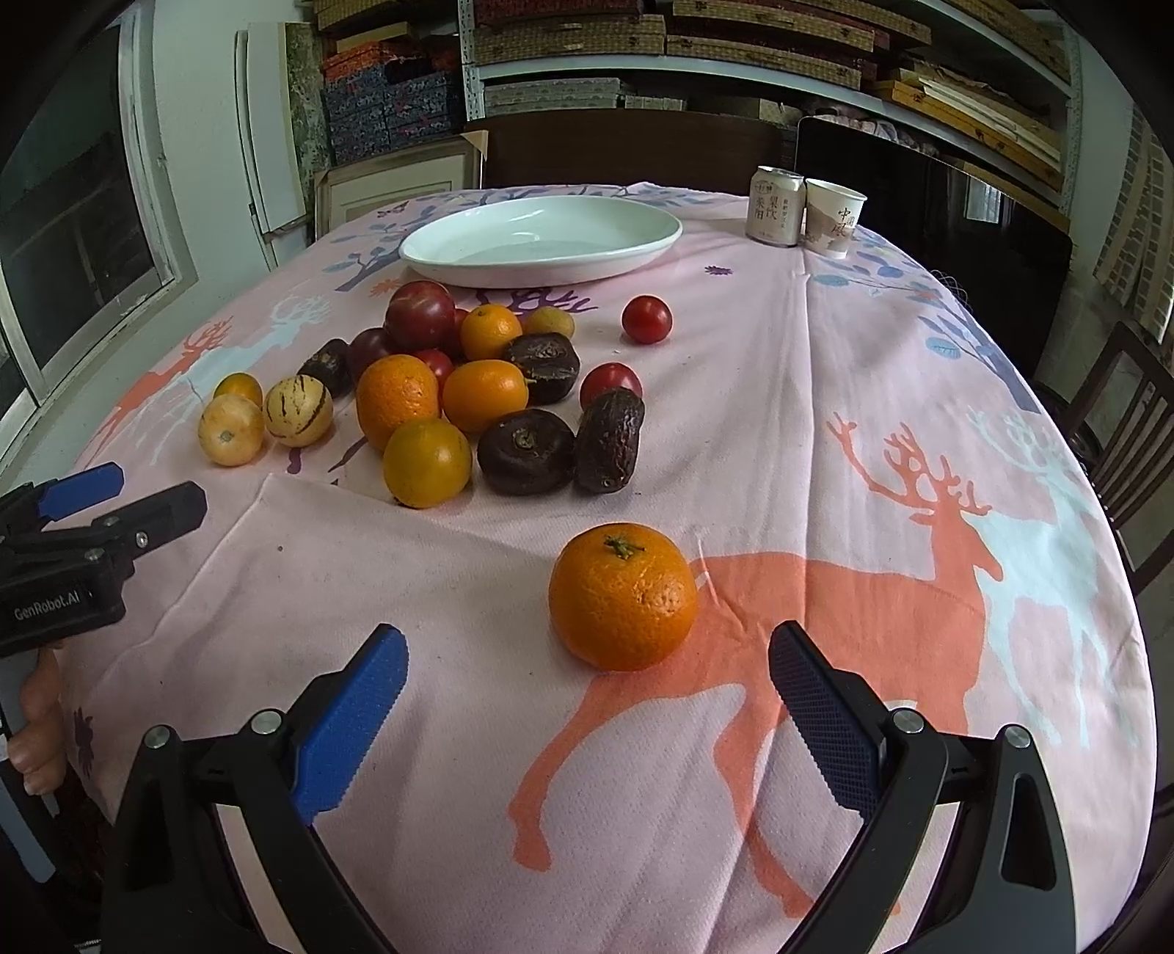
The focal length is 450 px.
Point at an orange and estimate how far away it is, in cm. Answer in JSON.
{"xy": [621, 594], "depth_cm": 11.8}
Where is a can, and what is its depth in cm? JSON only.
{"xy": [776, 190], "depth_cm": 37.1}
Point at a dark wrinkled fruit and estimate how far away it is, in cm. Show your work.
Pixel: (609, 428)
Endpoints: (599, 493), (616, 388)
Apparent size = √((616 - 599)² + (493 - 388)²) = 106 px
Physical size ≈ 4.1 cm
Distance from the camera = focal length × physical size / apparent size = 450 × 4.1 / 106 = 17.4 cm
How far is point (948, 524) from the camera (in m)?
0.169
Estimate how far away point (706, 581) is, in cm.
15.6
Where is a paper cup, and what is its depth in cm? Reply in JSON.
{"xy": [833, 207], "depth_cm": 35.6}
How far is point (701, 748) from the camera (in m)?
0.116
